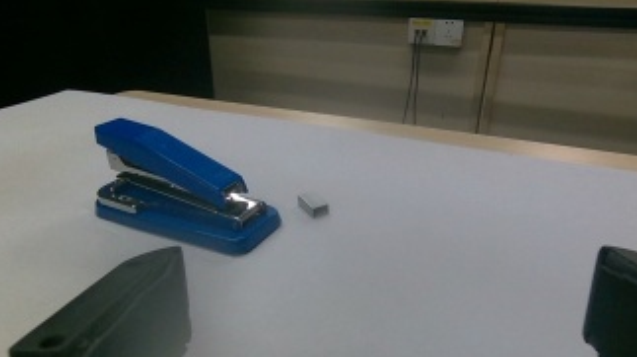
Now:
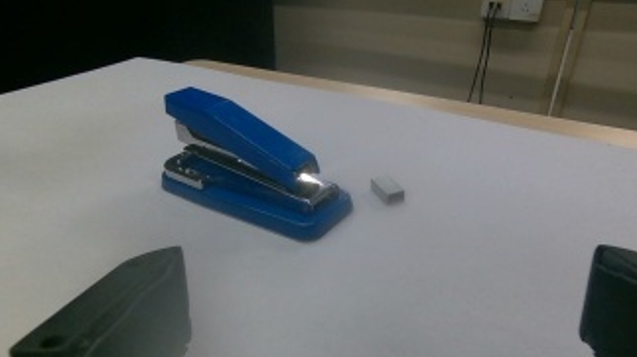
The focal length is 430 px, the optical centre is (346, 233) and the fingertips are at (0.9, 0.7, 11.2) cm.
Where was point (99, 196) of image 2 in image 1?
[30, 226]
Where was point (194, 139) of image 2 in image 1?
[126, 166]
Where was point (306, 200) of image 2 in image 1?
[236, 217]
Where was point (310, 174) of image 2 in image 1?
[238, 193]
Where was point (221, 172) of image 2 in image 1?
[154, 197]
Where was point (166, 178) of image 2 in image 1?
[100, 205]
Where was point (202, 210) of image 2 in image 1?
[136, 233]
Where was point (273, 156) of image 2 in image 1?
[202, 179]
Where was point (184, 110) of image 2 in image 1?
[115, 140]
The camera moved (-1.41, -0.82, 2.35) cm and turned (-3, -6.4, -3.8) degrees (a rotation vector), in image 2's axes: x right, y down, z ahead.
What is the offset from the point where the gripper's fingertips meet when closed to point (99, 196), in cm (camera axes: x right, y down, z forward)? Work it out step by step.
Same point in image 1: (30, 226)
Lens distortion: small
With the camera's turn undone = (30, 226) rotated by (3, 6.4, 3.8) degrees = (99, 187)
Parallax in y = 187 − 196 = -9 px, too small to triangulate
Estimated depth ≈ 28.9 cm
Right of the camera ≈ -16.7 cm
Down from the camera ≈ -2.6 cm
Offset = (right, down, depth) − fingertips = (-16.7, -2.6, 28.9) − (0.9, 0.7, 11.2) = (-17.6, -3.3, 17.7) cm
Would closing now pinch that exact spot? no
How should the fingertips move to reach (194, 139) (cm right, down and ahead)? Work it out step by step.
Same point in image 1: (126, 166)
Lens distortion: small
With the camera's turn undone = (126, 166) rotated by (3, 6.4, 3.8) degrees = (187, 134)
Parallax in x = 187 − 194 = -7 px, too small to triangulate
Estimated depth ≈ 28.4 cm
Right of the camera = (x − centre x) × depth ÷ focal length = (194 − 346) × 28.4 ÷ 430 = -10.0 cm
Down from the camera = (y − centre y) × depth ÷ focal length = (139 − 233) × 28.4 ÷ 430 = -6.2 cm
Offset = (right, down, depth) − fingertips = (-10.0, -6.2, 28.4) − (0.9, 0.7, 11.2) = (-10.9, -6.9, 17.2) cm
Would closing now pinch that exact spot? no
